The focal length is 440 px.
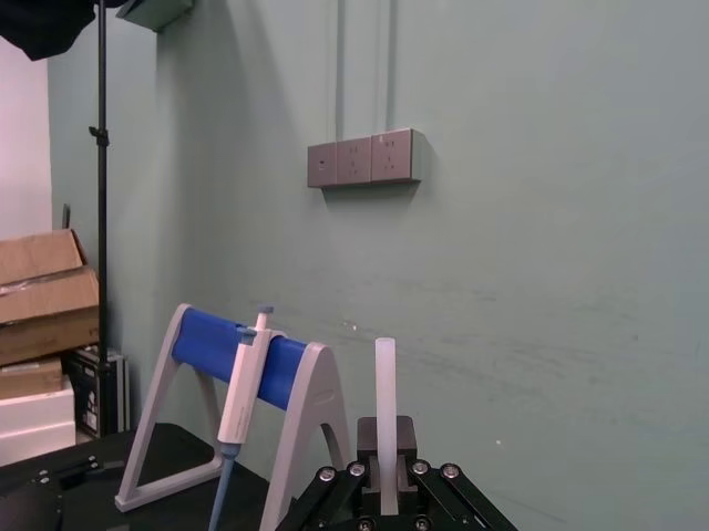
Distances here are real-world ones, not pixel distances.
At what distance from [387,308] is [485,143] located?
0.346 meters

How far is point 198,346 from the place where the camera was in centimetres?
56.9

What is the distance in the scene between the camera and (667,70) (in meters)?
0.544

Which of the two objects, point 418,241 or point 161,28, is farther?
point 161,28

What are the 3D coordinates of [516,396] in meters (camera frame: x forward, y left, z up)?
(0.685, -0.249, -0.196)

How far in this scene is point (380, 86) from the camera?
2.730 ft

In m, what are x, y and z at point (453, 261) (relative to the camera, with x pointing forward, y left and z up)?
(0.748, -0.162, 0.019)

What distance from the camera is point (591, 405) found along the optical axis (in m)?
0.615

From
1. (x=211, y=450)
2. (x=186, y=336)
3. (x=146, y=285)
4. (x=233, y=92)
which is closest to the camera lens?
(x=186, y=336)

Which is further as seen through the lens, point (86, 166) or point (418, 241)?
point (86, 166)

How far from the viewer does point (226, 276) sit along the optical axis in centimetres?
119.3

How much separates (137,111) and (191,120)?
1.230ft

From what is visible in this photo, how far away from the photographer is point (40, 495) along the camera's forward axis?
0.394m

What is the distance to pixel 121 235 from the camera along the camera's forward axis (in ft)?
5.397

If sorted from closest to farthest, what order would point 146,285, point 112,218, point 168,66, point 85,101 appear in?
point 168,66 < point 146,285 < point 112,218 < point 85,101

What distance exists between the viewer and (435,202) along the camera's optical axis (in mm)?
766

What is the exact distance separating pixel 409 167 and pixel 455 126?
0.102m

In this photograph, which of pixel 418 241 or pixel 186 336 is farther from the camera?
pixel 418 241

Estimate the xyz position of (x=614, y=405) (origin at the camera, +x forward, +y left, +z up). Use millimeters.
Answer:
(596, -352, -183)

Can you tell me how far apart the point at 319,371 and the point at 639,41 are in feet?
1.910

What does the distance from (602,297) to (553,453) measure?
0.813 feet

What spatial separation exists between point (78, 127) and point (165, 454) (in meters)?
1.802

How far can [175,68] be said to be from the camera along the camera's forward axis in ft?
4.373
